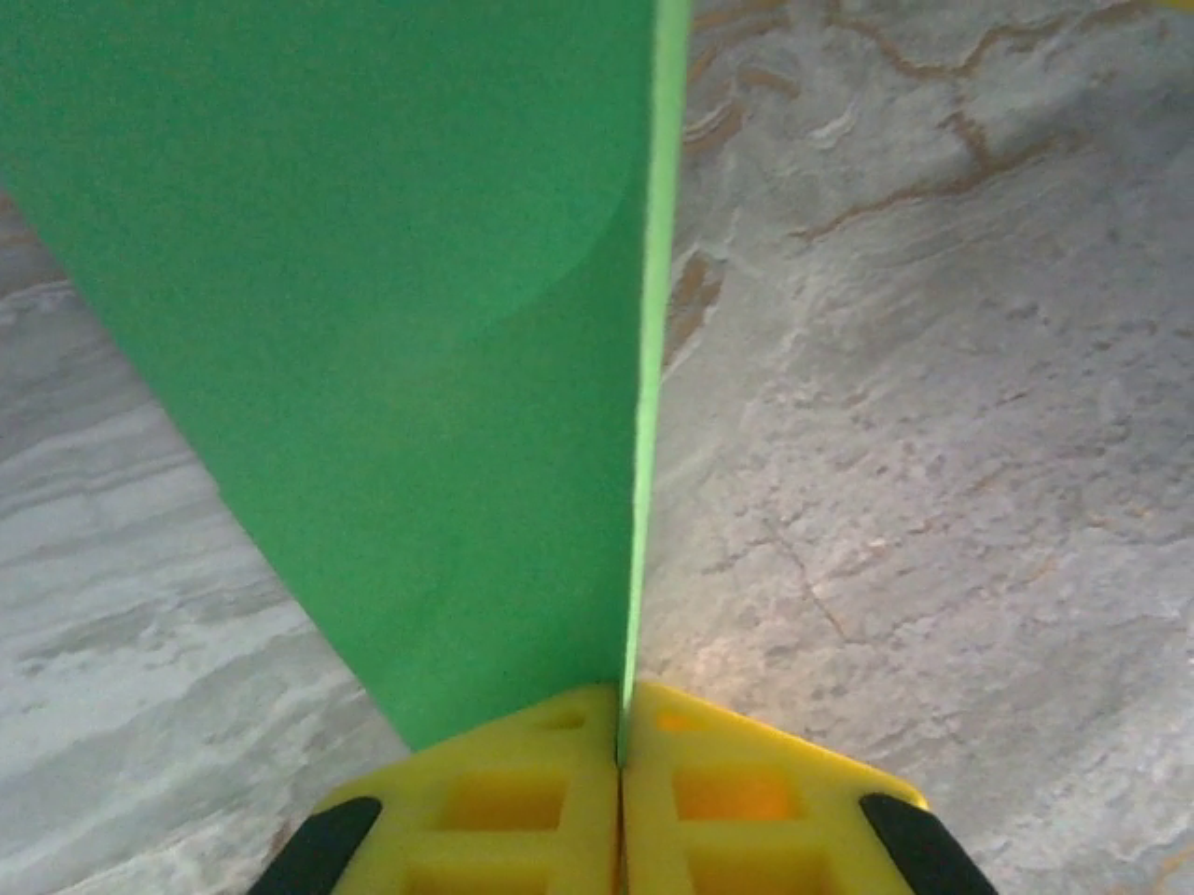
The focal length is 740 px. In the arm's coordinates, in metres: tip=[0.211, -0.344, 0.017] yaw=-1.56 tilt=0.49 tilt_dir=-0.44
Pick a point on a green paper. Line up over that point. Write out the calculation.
Green paper: at (355, 224)
Going straight down, the gripper lands at: (612, 717)
Offset right in the image ≈ -0.031 m
Offset up in the image ≈ 0.061 m
Image right, in the arm's axes = (cos(yaw), sin(yaw)) = (cos(-1.56), sin(-1.56)) = (0.011, -1.000)
Image up, in the arm's axes = (-sin(yaw), cos(yaw)) = (1.000, 0.011)
Move = offset right * image right + offset up * image up = -0.031 * (0.011, -1.000) + 0.061 * (1.000, 0.011) = (0.061, 0.032) m
New position = tip + move = (0.211, -0.344) + (0.061, 0.032) = (0.272, -0.312) m
Distance to move = sqrt(0.061^2 + 0.032^2) = 0.069 m
Lined up before moving (within 0.02 m)? 0.069 >= 0.02, so no
